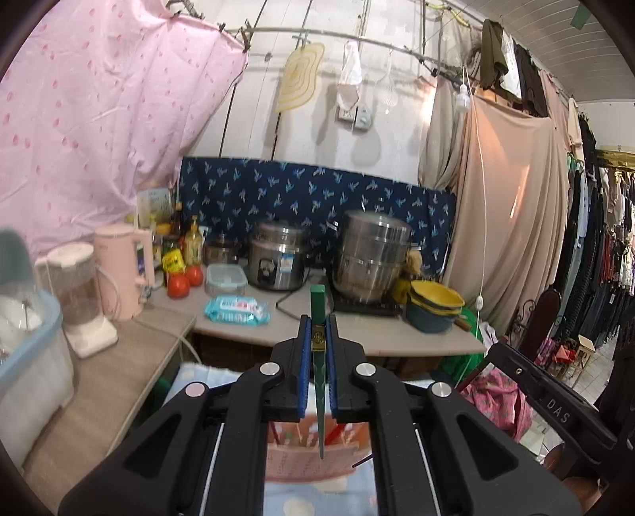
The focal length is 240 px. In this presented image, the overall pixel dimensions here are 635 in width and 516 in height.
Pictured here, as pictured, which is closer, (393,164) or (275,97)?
(275,97)

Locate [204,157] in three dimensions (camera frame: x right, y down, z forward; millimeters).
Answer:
(-561, -495, 1048)

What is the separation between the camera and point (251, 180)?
1099 millimetres

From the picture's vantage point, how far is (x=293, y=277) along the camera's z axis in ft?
3.176

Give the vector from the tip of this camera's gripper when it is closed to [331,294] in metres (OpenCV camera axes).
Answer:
(0.055, 0.111, 0.820)

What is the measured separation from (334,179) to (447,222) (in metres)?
0.633

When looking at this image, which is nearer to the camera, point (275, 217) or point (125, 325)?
point (125, 325)

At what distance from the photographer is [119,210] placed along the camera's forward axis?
66.9 centimetres

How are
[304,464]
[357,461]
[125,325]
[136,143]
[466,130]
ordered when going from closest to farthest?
[304,464] → [357,461] → [125,325] → [136,143] → [466,130]

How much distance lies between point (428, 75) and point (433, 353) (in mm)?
1491

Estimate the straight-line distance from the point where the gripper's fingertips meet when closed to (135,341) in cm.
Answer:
57.9

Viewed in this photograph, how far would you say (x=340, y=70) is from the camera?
41.41 inches

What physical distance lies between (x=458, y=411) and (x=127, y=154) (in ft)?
3.403

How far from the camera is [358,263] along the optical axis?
86.9 centimetres

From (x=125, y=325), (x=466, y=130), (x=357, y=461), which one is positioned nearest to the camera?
(x=357, y=461)

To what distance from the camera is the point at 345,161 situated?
1.207 m

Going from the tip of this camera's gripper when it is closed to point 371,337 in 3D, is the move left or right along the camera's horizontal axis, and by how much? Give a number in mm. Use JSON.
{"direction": "right", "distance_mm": 178}

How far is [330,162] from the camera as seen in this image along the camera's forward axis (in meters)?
1.203

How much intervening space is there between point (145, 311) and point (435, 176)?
1.426m

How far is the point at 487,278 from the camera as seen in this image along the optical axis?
1148mm

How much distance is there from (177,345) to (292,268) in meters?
0.537

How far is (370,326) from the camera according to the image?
844mm

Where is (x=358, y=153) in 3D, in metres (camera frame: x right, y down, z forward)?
(0.215, -0.552, 1.202)

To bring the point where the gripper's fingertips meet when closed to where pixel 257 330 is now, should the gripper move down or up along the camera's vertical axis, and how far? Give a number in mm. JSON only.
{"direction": "down", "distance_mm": 183}

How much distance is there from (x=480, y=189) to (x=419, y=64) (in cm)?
86.2

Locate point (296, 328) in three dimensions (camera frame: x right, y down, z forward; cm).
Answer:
(-6.9, 22.5, 74.7)

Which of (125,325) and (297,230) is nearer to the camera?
(125,325)
